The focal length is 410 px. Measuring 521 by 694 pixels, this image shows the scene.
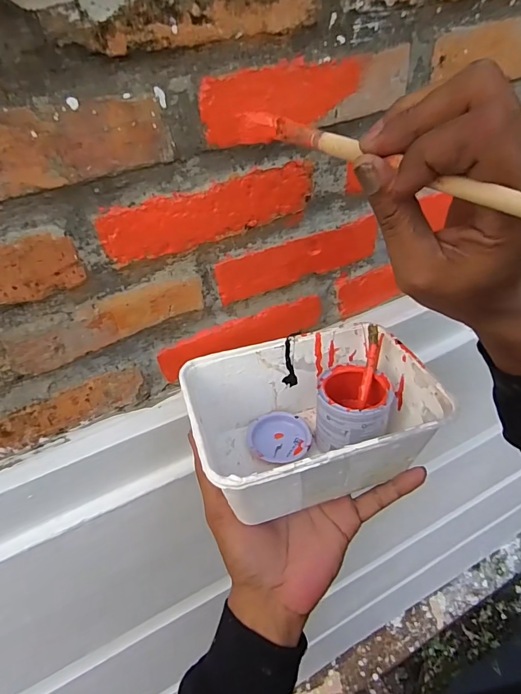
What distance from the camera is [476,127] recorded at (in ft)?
0.523

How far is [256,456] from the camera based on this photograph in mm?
324

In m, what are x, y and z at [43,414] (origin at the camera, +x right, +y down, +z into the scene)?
(-0.172, 0.054, 0.328)

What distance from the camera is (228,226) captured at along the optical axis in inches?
12.35

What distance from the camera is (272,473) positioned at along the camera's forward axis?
0.233 metres

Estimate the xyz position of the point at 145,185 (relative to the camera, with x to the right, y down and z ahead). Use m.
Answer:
(-0.075, -0.105, 0.275)

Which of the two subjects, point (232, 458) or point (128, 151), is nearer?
point (128, 151)

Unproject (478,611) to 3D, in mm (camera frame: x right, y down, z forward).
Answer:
(764, 929, 1397)

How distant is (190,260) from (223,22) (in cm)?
14.6

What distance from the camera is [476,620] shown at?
1395mm

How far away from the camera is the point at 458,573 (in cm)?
137.6

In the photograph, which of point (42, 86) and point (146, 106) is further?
point (146, 106)

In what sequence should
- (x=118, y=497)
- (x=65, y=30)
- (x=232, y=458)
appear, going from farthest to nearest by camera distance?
(x=118, y=497) > (x=232, y=458) > (x=65, y=30)

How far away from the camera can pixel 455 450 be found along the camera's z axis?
2.518 feet

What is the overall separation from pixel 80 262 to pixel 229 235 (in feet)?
0.357

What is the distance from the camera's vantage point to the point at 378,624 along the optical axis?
1.319 m

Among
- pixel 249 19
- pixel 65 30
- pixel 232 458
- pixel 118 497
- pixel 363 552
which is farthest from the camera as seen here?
pixel 363 552

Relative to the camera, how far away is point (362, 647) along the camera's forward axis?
1280 mm

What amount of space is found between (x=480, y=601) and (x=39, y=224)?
1701mm

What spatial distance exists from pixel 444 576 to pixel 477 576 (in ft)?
0.372

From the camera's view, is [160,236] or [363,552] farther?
[363,552]

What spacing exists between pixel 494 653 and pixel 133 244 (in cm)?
188.3

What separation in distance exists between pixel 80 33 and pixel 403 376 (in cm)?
29.1
